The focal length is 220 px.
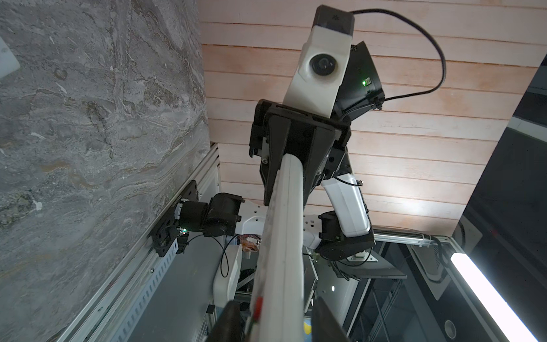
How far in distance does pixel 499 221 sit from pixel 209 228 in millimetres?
2820

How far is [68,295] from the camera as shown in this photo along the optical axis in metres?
0.258

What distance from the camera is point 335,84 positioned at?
0.189 meters

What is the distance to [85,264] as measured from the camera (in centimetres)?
28.0

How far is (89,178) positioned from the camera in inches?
11.10

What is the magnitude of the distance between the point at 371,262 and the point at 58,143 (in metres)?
0.892

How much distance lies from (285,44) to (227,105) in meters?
0.245

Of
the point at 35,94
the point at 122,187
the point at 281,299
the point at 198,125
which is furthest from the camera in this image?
the point at 198,125

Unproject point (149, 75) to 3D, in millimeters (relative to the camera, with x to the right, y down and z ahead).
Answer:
(-213, -153, 392)

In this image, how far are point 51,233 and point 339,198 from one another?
0.395 meters

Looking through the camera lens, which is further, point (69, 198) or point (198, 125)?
point (198, 125)

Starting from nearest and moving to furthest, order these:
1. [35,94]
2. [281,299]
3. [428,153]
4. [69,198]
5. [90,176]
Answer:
[281,299]
[35,94]
[69,198]
[90,176]
[428,153]

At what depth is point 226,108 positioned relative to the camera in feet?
2.412

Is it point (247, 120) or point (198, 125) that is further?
point (247, 120)

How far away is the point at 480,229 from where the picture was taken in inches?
79.35

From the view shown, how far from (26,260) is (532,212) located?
11.370 feet

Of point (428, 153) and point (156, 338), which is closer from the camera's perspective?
point (156, 338)

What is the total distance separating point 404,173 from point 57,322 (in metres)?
0.901

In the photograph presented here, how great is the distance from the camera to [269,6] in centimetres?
61.1

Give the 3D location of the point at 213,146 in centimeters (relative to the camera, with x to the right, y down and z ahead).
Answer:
(-20.4, -7.7, 76.3)

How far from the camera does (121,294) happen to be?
1.140 feet

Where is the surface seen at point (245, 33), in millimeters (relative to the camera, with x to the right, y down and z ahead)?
(-78, -359, 641)

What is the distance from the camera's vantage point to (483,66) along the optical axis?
24.75 inches
